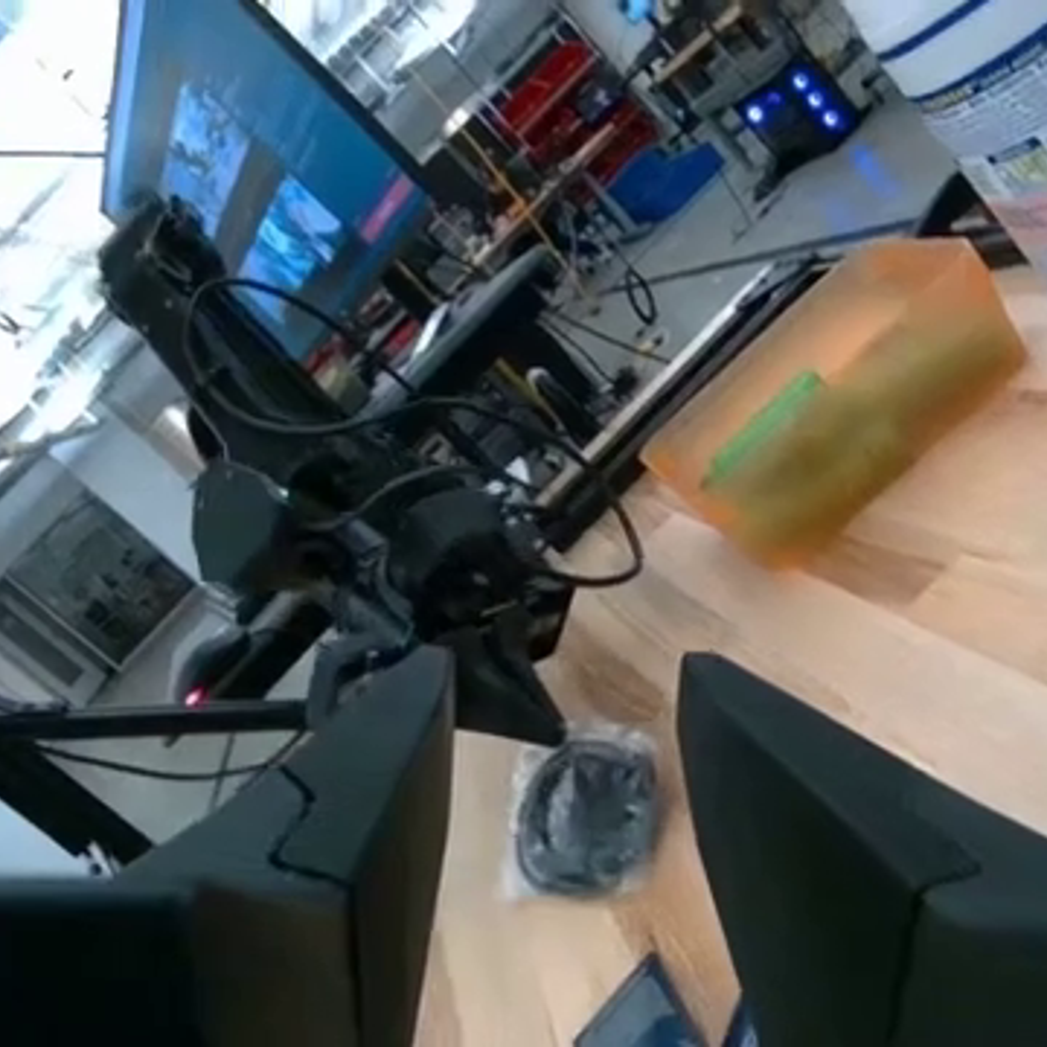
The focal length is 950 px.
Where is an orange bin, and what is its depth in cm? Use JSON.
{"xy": [894, 350], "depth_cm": 46.0}
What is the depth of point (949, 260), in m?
0.469
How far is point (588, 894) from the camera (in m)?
0.419
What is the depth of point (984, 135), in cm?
31.5
